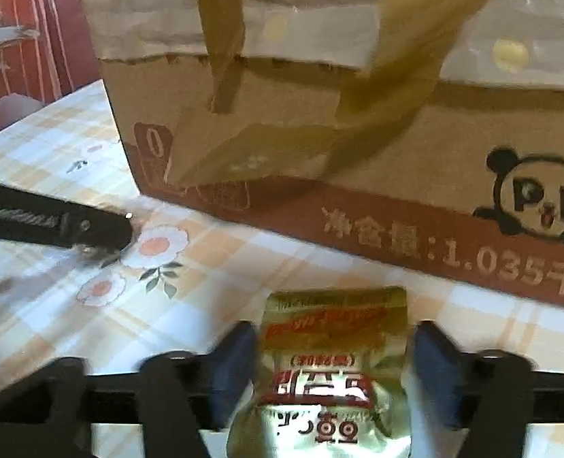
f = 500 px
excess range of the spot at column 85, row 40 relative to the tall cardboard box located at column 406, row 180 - 17in.
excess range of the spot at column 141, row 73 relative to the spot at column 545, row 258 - 3in.
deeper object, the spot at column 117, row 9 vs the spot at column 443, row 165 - The spot at column 117, row 9.
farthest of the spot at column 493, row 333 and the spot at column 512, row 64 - The spot at column 493, row 333.
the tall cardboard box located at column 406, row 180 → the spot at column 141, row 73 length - 6in.
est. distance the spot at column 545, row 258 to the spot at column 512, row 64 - 3in.
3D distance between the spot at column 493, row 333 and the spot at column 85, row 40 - 25in.
